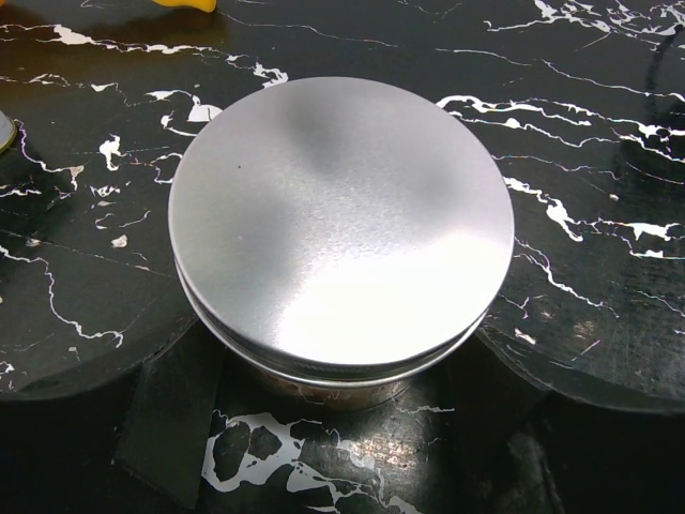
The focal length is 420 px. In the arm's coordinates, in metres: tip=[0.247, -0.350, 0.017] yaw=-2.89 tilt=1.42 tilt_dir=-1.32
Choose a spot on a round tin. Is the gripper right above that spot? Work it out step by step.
Round tin: at (340, 225)
Spot straight below the gripper: (338, 314)
Gap right in the image: about 0.001 m
Gap up in the image: about -0.005 m, ignoring height (the point only appears above the landing spot because of the viewpoint)
Image right, in the arm's axes = (cos(yaw), sin(yaw)) = (cos(-2.89), sin(-2.89)) = (-0.969, -0.249)
Image up, in the arm's axes = (-sin(yaw), cos(yaw)) = (0.249, -0.969)
Move = gap right * image right + gap up * image up = 0.001 * (-0.969, -0.249) + (-0.005) * (0.249, -0.969) = (-0.002, 0.005) m
Goal = tip + move = (0.247, -0.350) + (-0.002, 0.005) = (0.245, -0.345) m
Length of the move = sqrt((-0.002)^2 + 0.005^2) = 0.005 m
Lined up (within 0.02 m)? 0.005 < 0.02, so yes
